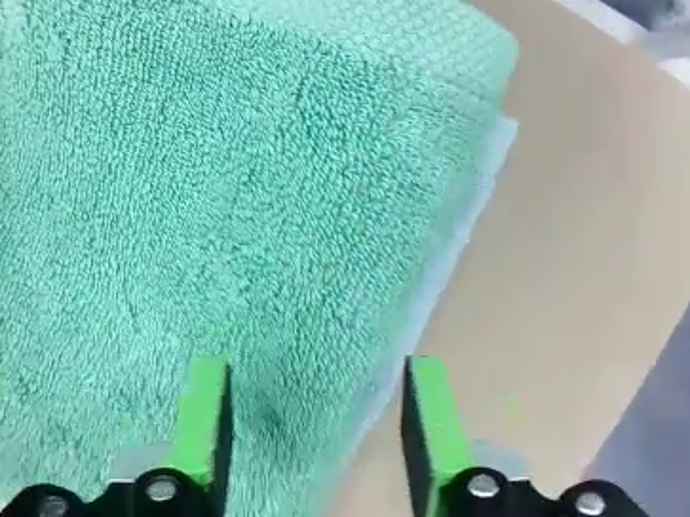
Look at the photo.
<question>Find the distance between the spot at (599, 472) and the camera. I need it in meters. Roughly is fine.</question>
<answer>Looks like 1.19 m.</answer>
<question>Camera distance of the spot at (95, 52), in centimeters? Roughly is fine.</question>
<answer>Close to 16 cm.</answer>
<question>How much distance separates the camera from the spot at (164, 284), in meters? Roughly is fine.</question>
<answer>Looks like 0.17 m.</answer>
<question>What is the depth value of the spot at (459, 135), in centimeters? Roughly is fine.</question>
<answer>It's roughly 15 cm from the lens.</answer>
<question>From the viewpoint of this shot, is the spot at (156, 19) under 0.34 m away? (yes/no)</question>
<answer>yes</answer>
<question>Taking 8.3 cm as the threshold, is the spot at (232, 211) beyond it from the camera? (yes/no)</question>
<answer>yes</answer>
